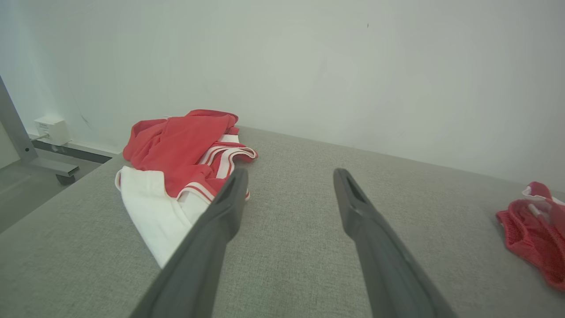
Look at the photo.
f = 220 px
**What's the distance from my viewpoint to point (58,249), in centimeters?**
about 20 centimeters

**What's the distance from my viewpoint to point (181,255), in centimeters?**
about 6 centimeters

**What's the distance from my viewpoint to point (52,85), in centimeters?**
about 70 centimeters

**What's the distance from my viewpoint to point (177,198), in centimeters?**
about 22 centimeters

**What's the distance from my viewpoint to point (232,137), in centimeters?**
about 38 centimeters

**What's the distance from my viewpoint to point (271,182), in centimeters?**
about 30 centimeters

